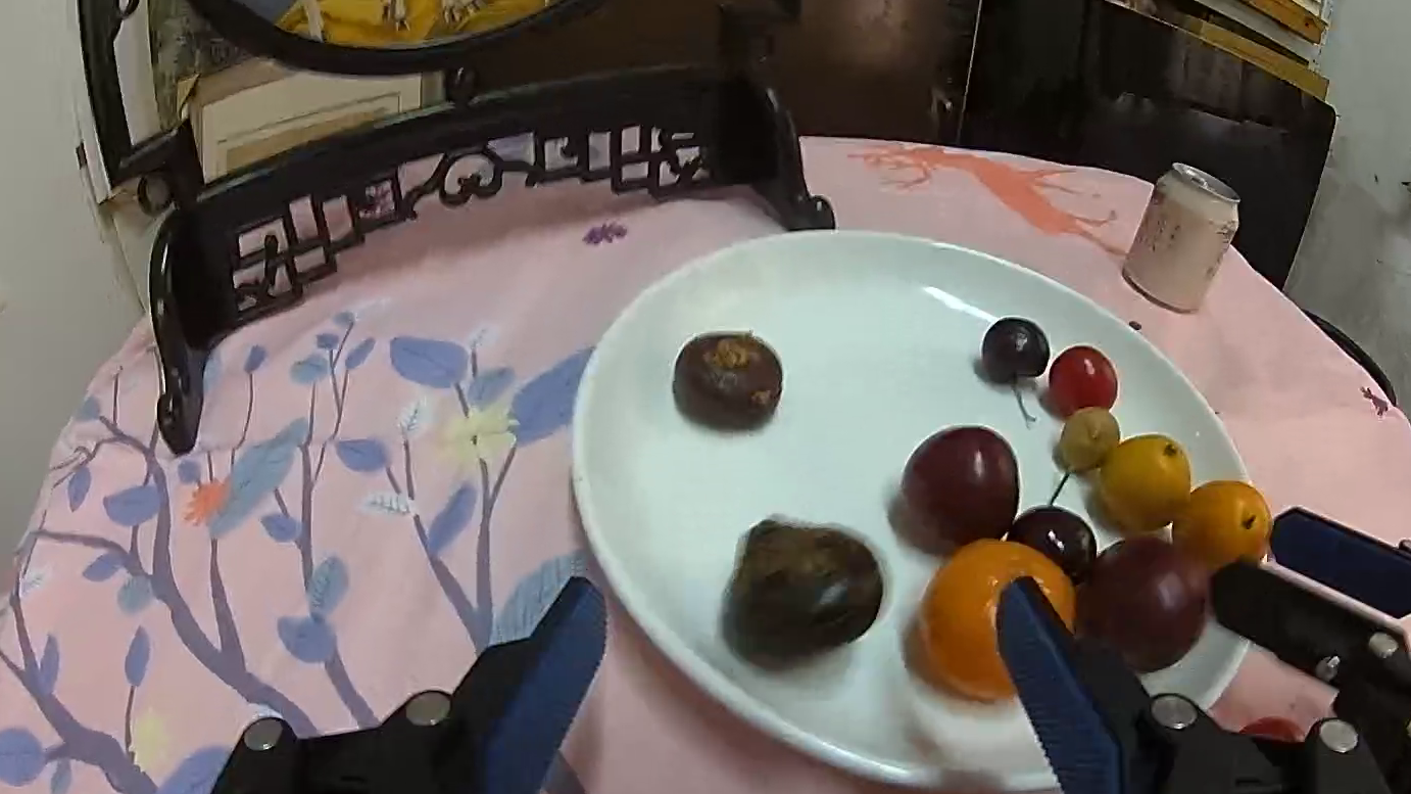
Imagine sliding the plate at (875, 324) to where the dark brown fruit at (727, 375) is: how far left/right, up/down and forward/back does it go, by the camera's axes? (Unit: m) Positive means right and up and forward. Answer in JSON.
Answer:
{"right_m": -0.061, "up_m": -0.028, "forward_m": -0.066}
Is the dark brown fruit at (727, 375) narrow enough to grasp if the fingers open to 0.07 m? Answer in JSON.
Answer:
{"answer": true}
